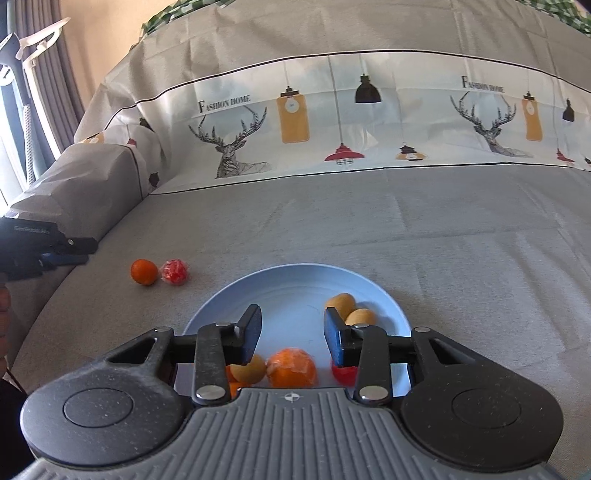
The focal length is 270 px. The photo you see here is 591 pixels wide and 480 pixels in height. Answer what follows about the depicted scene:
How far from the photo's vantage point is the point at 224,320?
25.9 cm

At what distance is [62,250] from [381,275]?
0.330 meters

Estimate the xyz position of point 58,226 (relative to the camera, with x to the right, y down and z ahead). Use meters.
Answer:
(-0.367, -0.035, 0.317)

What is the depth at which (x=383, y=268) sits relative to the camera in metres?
0.293

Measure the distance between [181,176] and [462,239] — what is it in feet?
1.942

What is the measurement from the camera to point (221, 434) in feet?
0.138

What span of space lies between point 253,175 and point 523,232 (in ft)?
1.594

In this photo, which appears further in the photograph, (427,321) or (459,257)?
(459,257)

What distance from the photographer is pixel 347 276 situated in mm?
260

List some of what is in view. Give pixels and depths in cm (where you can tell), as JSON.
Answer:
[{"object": "red wrapped fruit", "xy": [175, 272], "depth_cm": 31.4}, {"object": "grey armrest", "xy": [81, 177], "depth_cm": 36.9}, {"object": "light blue plate", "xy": [296, 288], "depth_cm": 27.8}, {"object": "window", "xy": [17, 109]}]

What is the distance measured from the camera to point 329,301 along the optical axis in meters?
0.239

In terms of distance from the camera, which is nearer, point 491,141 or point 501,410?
point 501,410

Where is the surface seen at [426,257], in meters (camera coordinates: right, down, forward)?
(0.152, 0.010, 0.291)

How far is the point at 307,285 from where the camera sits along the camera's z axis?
0.907 feet

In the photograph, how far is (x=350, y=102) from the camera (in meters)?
0.519

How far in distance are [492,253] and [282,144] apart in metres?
0.465

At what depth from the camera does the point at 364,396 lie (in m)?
0.055

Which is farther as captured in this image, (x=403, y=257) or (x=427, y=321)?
(x=403, y=257)
